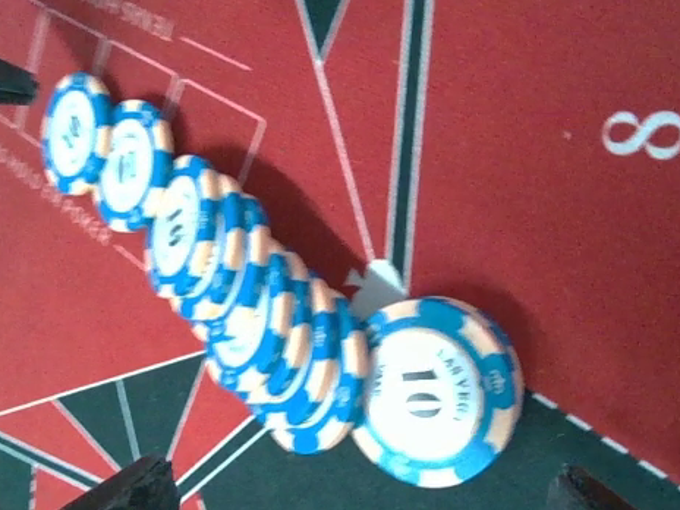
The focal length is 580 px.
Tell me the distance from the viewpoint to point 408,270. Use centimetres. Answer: Approx. 13.2 cm.
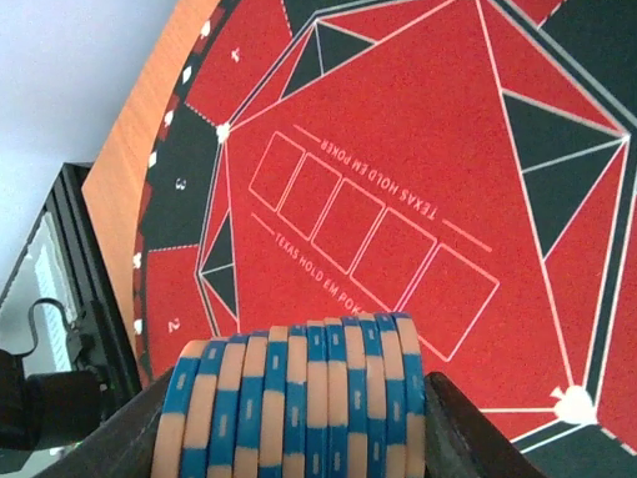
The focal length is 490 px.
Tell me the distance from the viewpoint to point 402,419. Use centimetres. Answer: Approx. 7.9 cm.
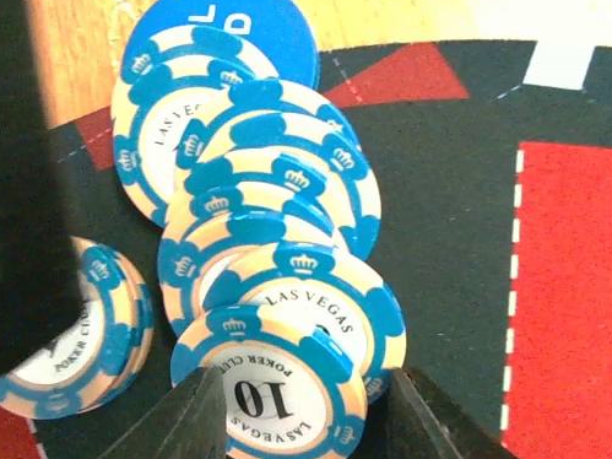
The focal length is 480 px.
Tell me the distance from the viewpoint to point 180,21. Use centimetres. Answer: Approx. 11.5 cm.
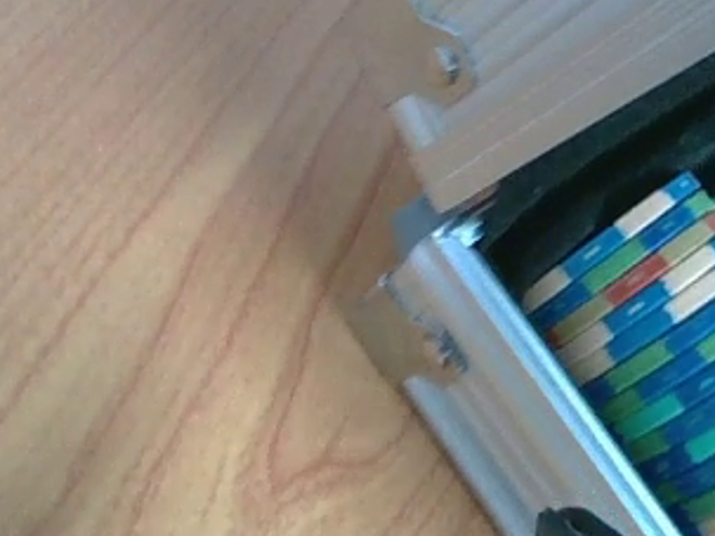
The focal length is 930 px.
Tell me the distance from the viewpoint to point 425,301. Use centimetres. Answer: Approx. 13.8 cm.
